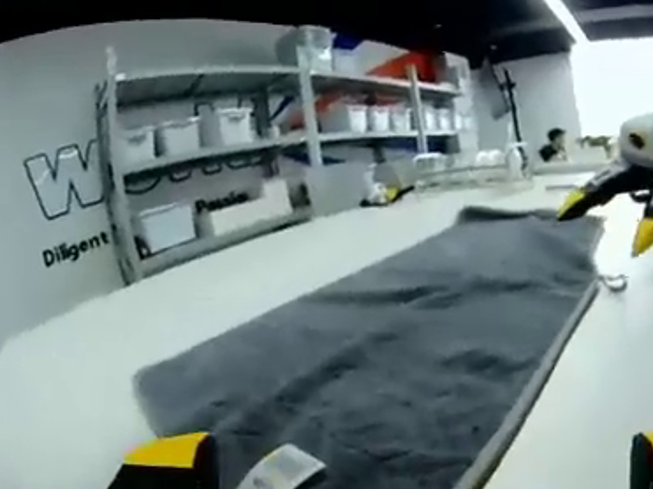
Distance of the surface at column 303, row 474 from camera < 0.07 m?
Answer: Nope
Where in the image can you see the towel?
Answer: column 414, row 366
